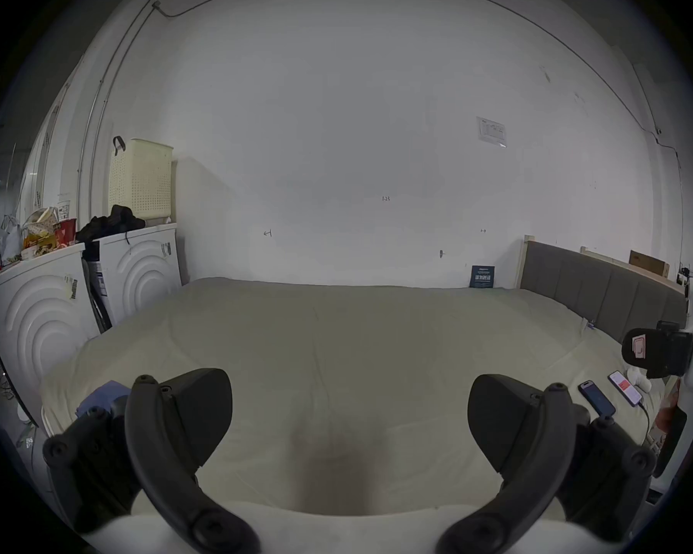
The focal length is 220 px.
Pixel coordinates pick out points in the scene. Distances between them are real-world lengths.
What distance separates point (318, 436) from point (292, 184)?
3.679ft

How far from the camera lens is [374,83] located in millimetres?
897

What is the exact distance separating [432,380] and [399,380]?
8.2cm

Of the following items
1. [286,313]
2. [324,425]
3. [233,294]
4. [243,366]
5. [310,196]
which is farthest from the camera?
[310,196]

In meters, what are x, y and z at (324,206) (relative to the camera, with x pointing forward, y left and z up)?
(1.116, 0.118, 0.374)

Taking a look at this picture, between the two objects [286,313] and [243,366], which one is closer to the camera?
[243,366]

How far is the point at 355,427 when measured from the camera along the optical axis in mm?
340

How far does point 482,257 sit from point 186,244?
74.89 inches

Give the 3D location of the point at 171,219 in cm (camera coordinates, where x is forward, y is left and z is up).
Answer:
(111.3, 116.8, 37.7)

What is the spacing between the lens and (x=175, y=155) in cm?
102.3

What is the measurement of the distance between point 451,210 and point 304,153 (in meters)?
0.868

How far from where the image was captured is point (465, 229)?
112.4 centimetres

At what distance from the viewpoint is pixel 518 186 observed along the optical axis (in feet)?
3.352

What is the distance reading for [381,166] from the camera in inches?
41.18

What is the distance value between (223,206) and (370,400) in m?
1.259

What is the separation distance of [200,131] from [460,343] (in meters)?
1.759

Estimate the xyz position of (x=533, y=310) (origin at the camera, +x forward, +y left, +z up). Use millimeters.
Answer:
(761, -866, -162)

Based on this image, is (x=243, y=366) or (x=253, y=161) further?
(x=253, y=161)

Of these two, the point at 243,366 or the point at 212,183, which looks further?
the point at 212,183

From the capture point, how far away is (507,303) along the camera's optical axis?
0.878 m

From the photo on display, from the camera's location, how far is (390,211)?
1113mm

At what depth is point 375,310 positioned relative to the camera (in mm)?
857

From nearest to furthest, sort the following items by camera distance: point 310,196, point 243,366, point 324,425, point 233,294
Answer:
point 324,425 → point 243,366 → point 233,294 → point 310,196
